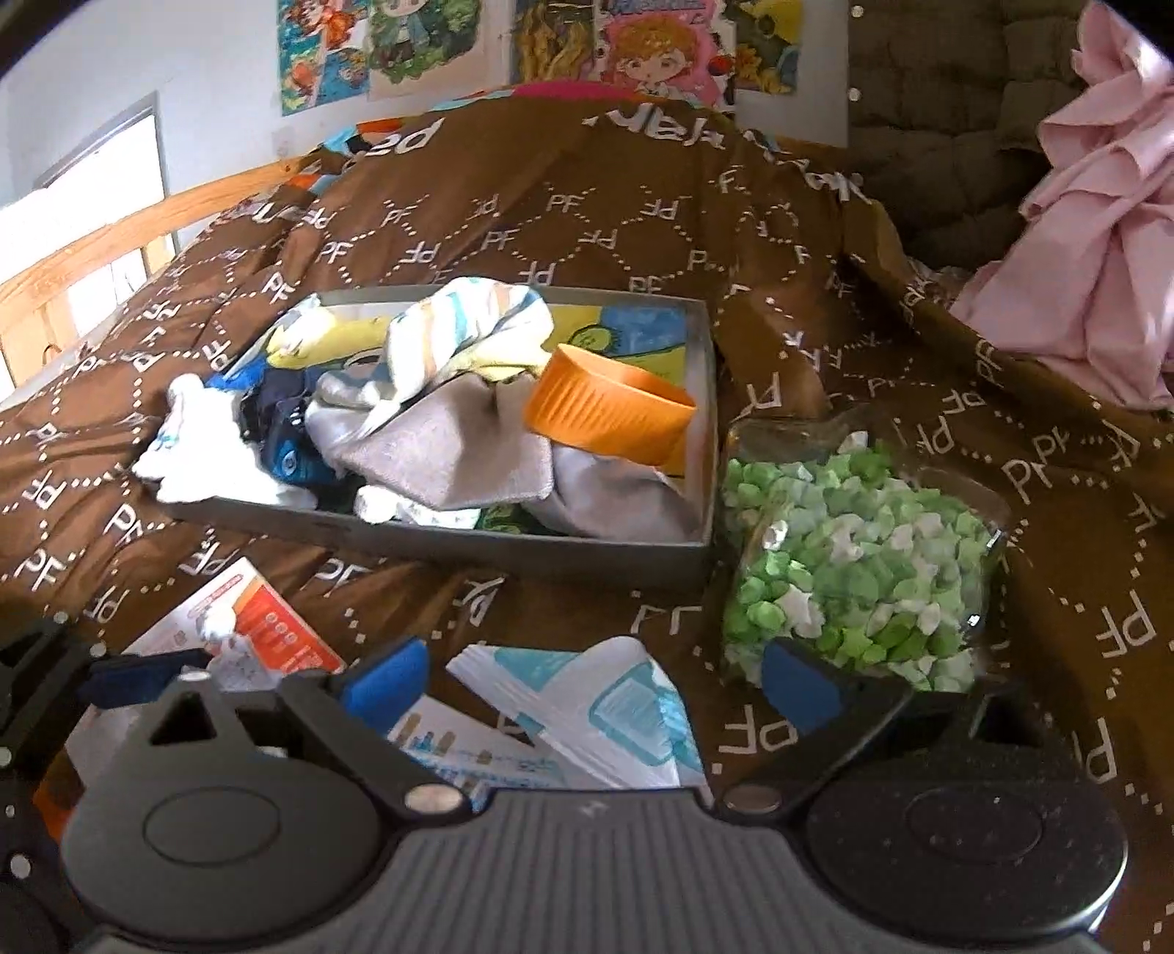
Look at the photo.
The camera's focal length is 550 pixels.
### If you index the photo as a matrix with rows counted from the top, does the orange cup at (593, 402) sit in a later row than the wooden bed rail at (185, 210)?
yes

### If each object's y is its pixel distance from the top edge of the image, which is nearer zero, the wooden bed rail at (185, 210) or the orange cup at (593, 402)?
the wooden bed rail

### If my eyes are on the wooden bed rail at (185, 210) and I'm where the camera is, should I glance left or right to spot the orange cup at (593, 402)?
right

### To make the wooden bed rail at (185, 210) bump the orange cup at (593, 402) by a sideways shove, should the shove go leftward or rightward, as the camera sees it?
rightward

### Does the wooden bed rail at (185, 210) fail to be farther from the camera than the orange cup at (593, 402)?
no

